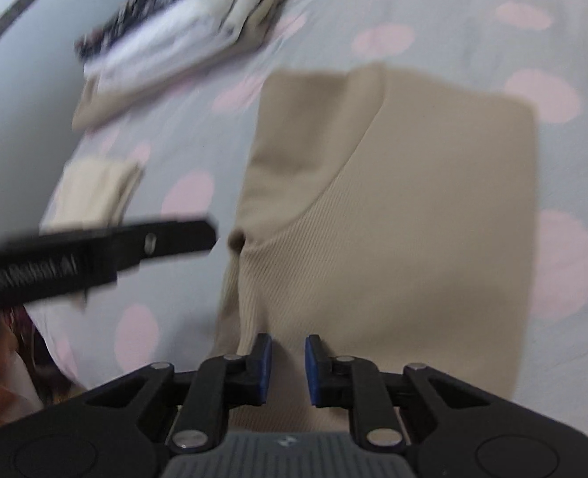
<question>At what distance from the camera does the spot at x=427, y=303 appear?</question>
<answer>5.5 in</answer>
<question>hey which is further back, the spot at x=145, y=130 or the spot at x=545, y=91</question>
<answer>the spot at x=145, y=130</answer>
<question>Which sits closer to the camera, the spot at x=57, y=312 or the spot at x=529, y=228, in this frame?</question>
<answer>the spot at x=529, y=228</answer>
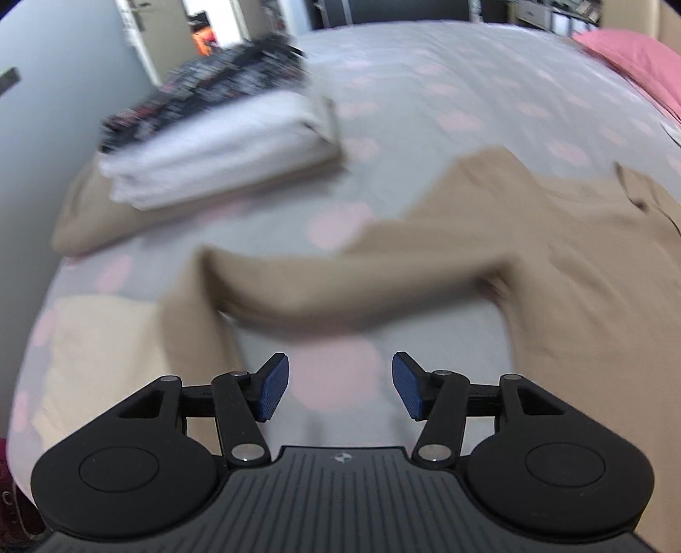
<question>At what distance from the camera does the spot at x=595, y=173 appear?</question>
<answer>12.3 in</answer>
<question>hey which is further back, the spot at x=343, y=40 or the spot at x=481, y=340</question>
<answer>the spot at x=343, y=40</answer>
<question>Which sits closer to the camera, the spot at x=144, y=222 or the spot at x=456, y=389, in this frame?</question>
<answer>the spot at x=456, y=389</answer>
